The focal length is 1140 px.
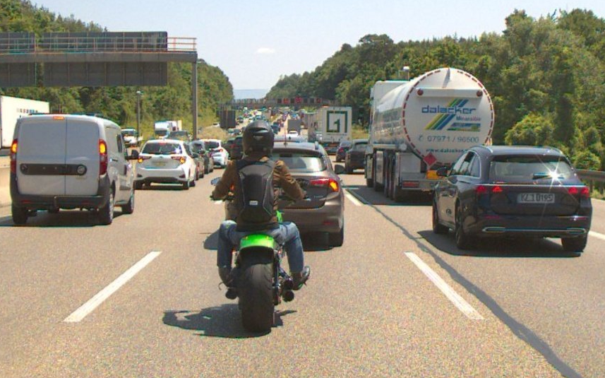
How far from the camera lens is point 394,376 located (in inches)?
298

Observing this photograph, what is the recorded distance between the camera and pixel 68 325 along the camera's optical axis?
9477mm

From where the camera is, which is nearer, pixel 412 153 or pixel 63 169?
pixel 63 169

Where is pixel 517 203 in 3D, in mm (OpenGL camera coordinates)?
(2933, -182, -15578)

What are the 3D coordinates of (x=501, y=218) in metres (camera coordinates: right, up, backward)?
(2.71, -0.38, -15.51)

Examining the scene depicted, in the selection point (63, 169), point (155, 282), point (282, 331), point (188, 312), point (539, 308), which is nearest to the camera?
point (282, 331)

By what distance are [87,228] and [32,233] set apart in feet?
4.04

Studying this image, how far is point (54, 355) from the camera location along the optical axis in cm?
820

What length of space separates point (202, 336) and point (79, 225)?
11.5m

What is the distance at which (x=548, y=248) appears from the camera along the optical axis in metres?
16.7

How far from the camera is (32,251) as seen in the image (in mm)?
15669

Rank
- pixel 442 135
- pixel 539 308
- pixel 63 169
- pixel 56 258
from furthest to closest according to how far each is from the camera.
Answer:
pixel 442 135 > pixel 63 169 > pixel 56 258 > pixel 539 308

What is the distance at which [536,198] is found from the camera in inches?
615

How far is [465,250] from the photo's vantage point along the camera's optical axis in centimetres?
1640

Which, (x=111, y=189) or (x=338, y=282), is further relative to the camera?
(x=111, y=189)

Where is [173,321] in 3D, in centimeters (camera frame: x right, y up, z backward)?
(-110, -107, -978)

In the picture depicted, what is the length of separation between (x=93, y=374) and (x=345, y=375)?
1.64 m

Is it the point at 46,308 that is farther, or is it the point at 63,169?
the point at 63,169

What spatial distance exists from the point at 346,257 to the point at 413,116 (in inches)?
551

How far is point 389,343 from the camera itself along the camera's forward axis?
28.8ft

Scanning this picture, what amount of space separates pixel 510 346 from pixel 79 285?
5165 millimetres

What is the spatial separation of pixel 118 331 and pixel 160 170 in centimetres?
2600

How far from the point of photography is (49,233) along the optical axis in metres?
18.4
